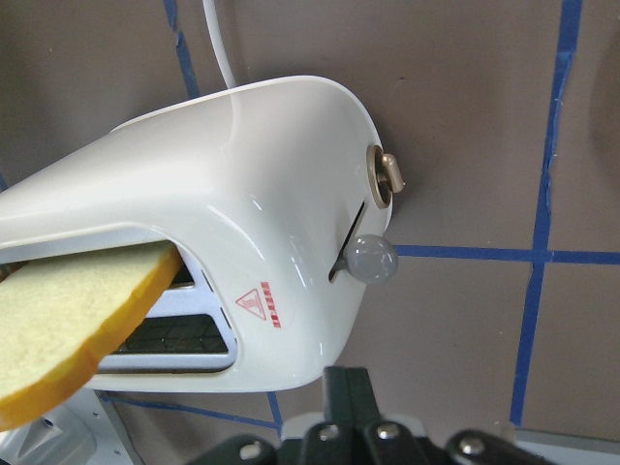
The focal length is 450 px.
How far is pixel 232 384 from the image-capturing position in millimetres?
231

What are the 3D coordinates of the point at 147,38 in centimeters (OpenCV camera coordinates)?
(-12.1, -13.8, 32.1)

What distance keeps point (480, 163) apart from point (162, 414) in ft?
1.65

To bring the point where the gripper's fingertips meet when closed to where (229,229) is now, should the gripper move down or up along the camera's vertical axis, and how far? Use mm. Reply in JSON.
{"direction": "up", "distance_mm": 60}

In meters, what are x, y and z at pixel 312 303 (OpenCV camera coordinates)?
(-0.001, 0.032, 0.191)

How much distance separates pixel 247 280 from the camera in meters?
0.19

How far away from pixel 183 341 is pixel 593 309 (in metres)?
0.29

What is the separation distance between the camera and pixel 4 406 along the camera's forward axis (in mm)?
156

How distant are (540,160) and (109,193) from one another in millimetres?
252

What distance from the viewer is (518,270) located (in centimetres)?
33.0

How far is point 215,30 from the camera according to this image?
295 mm

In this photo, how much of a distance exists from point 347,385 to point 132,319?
0.10 metres

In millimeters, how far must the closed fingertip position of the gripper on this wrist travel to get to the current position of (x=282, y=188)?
86

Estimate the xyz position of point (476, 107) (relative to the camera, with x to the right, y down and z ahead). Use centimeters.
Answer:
(10.1, -7.7, 28.1)

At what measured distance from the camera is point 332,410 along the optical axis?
0.13 metres

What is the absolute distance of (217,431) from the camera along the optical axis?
1.832ft

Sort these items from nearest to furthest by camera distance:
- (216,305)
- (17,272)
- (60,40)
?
(216,305), (17,272), (60,40)

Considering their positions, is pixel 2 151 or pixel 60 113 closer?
pixel 60 113

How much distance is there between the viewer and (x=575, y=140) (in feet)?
0.90

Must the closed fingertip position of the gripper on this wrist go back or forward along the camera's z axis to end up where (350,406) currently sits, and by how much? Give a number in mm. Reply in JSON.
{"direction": "back", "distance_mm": 31}

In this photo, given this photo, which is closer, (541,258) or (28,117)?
(541,258)

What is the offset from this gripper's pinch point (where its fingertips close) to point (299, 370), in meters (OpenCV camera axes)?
(-0.018, 0.006, 0.050)

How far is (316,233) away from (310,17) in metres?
0.16

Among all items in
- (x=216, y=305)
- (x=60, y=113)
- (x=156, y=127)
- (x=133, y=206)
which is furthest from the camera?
(x=60, y=113)

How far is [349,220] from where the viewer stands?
0.737ft

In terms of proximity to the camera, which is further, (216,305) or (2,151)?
(2,151)

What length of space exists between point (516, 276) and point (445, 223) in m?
0.07
